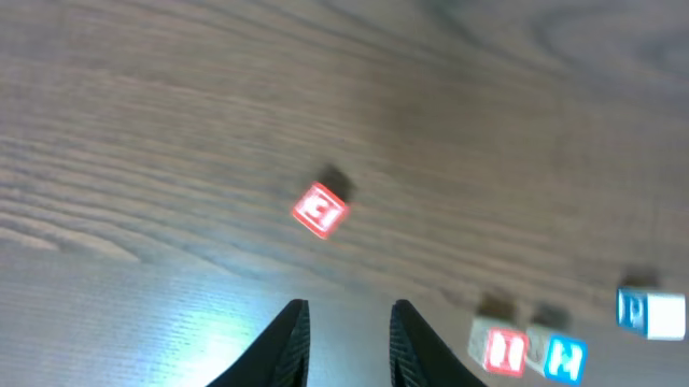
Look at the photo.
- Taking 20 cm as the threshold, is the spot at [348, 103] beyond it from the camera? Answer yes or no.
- yes
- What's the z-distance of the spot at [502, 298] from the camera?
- 28.7 cm
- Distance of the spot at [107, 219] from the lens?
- 26.8 cm
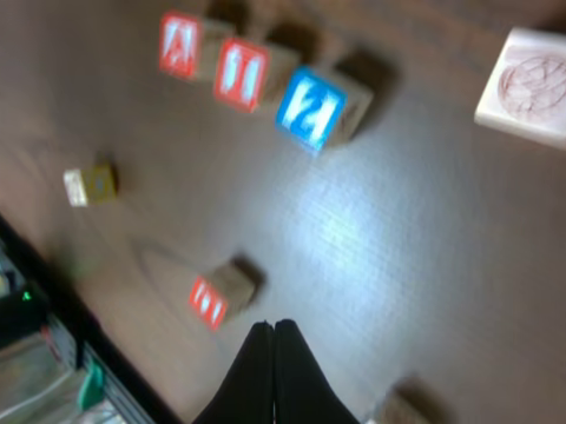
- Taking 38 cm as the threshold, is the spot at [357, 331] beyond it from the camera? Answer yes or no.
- no
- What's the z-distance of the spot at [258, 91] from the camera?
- 19.0 cm
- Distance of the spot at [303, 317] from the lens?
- 25.5 cm
